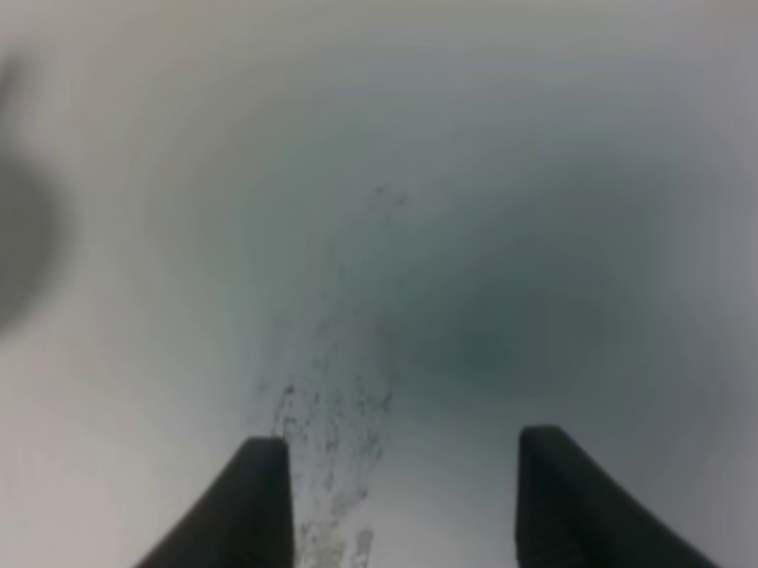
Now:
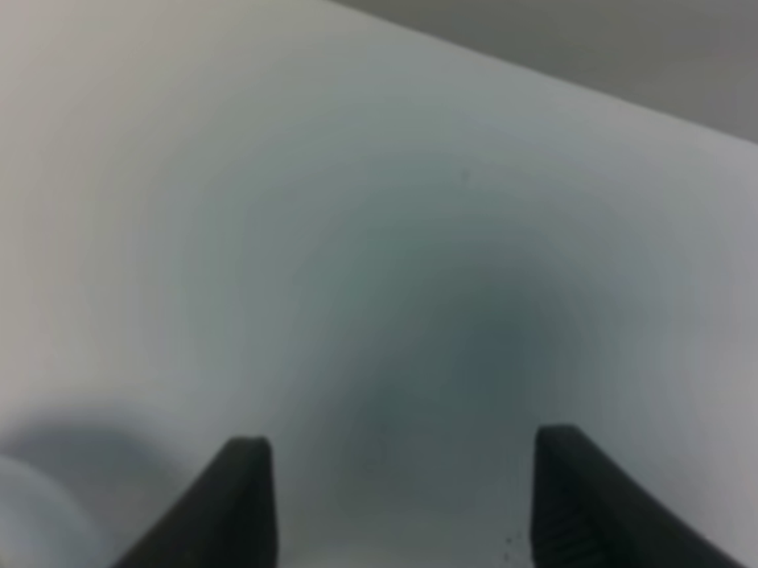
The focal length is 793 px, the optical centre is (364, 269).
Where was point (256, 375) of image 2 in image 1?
[151, 96]
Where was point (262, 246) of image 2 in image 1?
out of view
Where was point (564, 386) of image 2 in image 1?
[416, 79]
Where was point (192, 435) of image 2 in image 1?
[105, 147]
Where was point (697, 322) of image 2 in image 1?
[537, 10]
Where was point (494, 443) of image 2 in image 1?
[356, 131]
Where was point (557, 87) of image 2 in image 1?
out of view
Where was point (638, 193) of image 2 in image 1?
out of view
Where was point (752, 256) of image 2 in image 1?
out of view
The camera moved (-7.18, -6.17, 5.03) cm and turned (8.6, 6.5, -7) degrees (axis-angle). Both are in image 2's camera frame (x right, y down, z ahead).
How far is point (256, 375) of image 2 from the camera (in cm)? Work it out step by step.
Match in image 1: (151, 96)
Lens distortion: small
With the camera's turn undone = (151, 96) rotated by (-8.6, -6.5, 7) degrees = (74, 183)
Shift in y = 183 - 375 = -192 px
Pixels from centre = 183 - 269 = -86 px
Depth = (focal length × move down - pixels from centre × move ahead) / shift = (793 × (-6.17) - (-86) × 5.03) / (-192) = (-4892.81 - (-432.58)) / (-192) = -4460.23 / (-192) = 23.2 cm
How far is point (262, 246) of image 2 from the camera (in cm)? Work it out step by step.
Match in image 1: out of view, so can't triangulate
Depth by eye ≈ 24.4 cm
